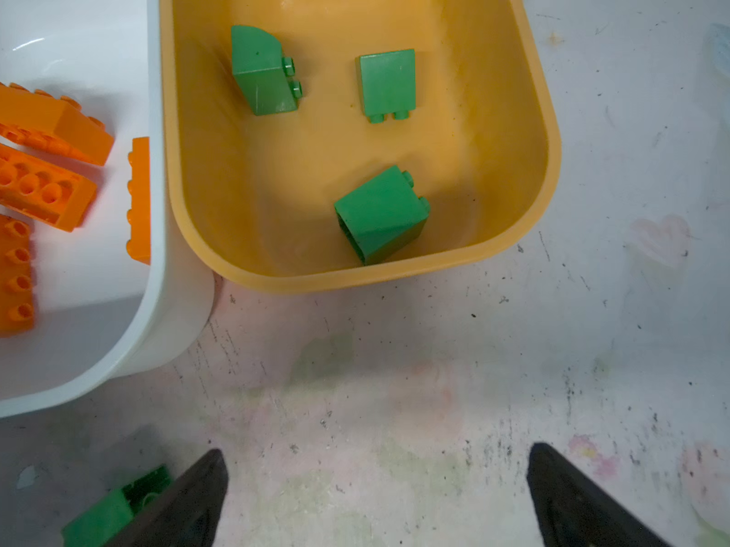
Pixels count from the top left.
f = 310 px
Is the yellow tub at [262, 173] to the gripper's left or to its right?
My answer: left.
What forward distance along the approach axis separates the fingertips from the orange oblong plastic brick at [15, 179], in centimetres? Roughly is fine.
12 centimetres forward.
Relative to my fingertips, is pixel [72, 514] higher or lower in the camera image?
In the camera image, pixel [72, 514] appears lower than the fingertips.
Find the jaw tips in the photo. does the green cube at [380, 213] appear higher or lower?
The green cube at [380, 213] is higher in the photo.
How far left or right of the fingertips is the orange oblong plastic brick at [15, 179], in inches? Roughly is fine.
Roughly 8 inches to the left for the orange oblong plastic brick at [15, 179].
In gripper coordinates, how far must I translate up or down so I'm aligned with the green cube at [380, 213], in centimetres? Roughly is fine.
For the arm to point straight at the green cube at [380, 213], its up/down shift in the end effector's frame is 5 centimetres up.
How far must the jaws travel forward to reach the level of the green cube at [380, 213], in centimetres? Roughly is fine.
9 centimetres more.
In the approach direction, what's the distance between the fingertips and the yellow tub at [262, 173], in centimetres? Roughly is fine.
14 centimetres along the approach axis.
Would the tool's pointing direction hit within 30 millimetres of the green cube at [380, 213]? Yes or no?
No
